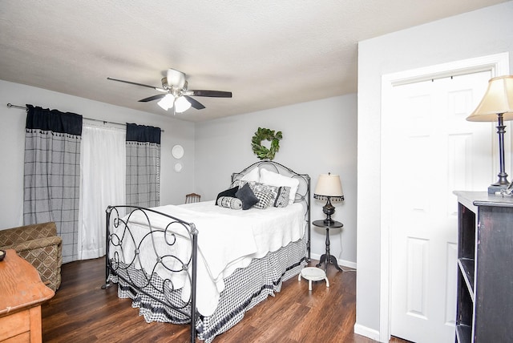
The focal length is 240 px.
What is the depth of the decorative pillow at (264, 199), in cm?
345.3
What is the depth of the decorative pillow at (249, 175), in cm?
421.5
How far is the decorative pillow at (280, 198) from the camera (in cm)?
356.2
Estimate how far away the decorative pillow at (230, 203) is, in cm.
347.9
